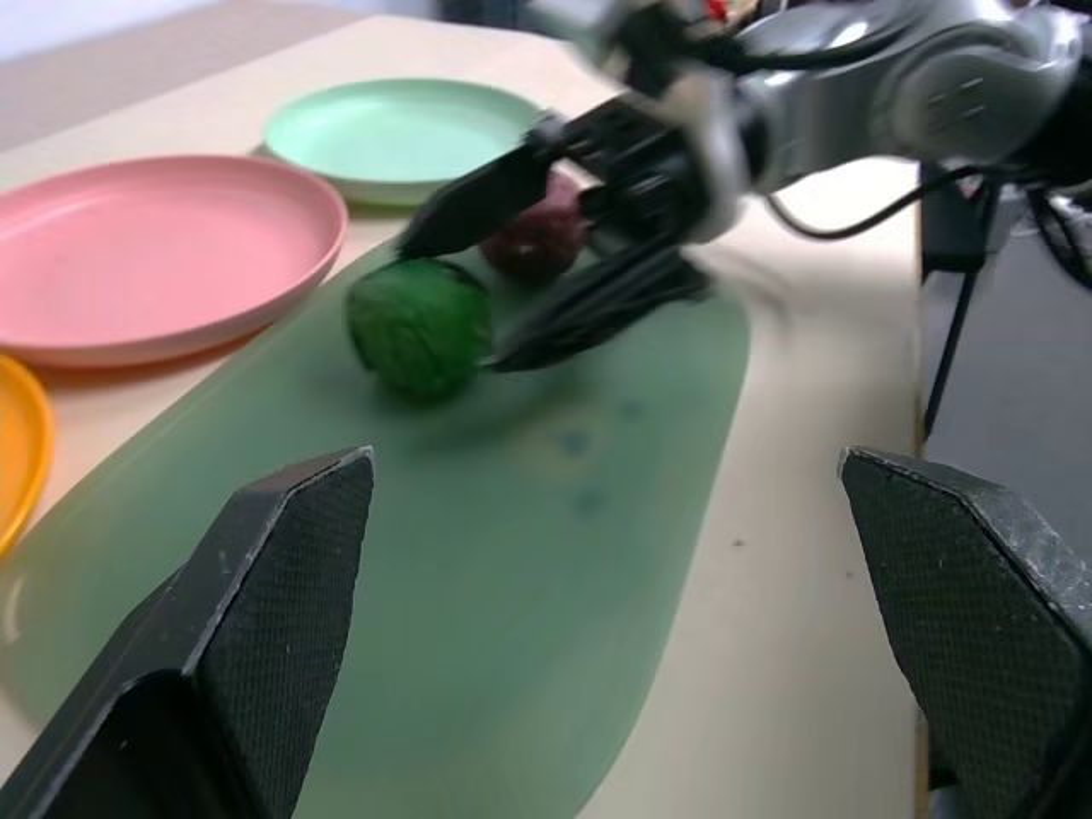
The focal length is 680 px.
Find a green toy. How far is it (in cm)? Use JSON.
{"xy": [415, 314], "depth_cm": 24.6}
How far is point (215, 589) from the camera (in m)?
0.062
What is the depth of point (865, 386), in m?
0.301
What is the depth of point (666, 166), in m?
0.249
